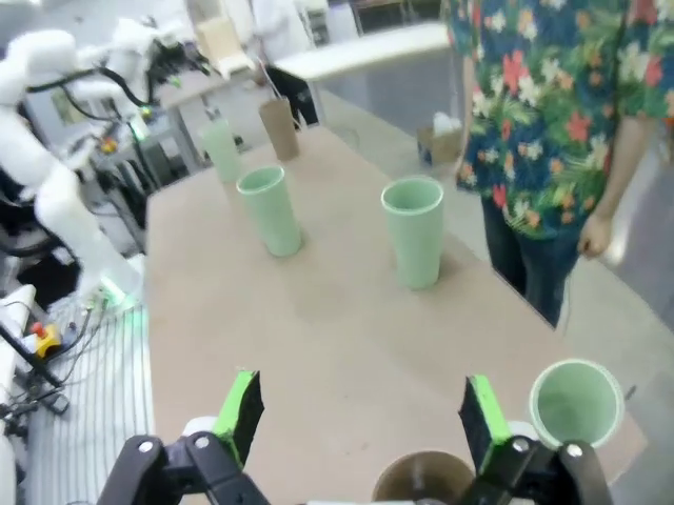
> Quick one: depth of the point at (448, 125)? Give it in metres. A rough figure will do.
approximately 2.4 metres
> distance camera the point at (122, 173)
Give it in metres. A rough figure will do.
approximately 2.3 metres
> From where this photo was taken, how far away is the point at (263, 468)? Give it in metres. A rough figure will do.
approximately 0.4 metres
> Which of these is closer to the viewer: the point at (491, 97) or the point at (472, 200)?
the point at (491, 97)
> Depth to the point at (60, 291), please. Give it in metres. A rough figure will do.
approximately 2.0 metres
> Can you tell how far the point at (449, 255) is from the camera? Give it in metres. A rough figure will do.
approximately 0.6 metres
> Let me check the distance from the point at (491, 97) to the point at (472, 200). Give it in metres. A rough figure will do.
approximately 1.6 metres
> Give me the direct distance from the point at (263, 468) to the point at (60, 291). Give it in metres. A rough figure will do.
approximately 2.3 metres
